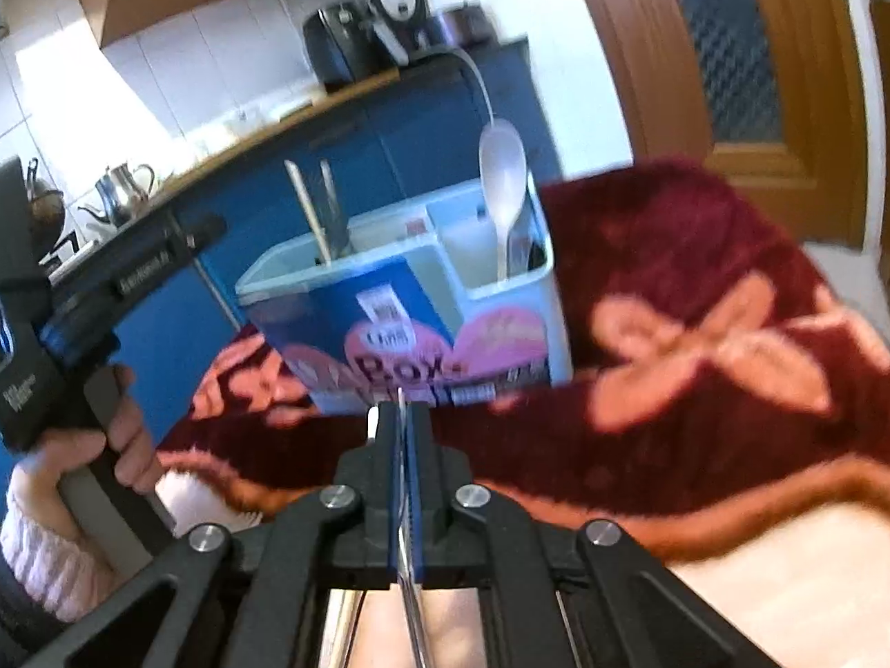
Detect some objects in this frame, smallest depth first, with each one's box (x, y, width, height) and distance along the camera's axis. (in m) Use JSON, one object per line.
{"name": "white spoon", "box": [479, 117, 49, 164], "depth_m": 0.221}
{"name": "blue wall cabinet", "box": [115, 268, 121, 174], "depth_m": 0.635}
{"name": "silver kettle", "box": [79, 164, 77, 63], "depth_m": 0.866}
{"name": "black air fryer", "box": [302, 0, 92, 93], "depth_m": 0.997}

